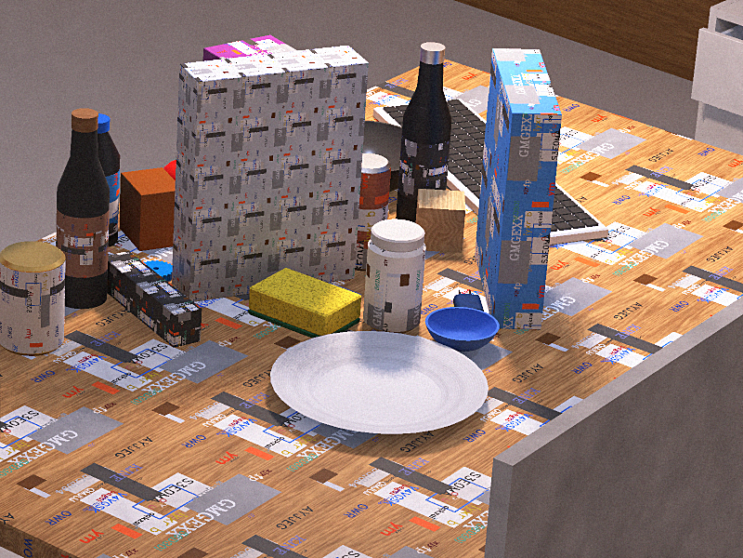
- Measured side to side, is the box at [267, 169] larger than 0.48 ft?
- yep
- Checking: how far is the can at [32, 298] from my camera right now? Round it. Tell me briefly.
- Depth: 11 ft.
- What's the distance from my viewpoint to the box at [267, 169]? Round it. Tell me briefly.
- The depth is 11 ft.
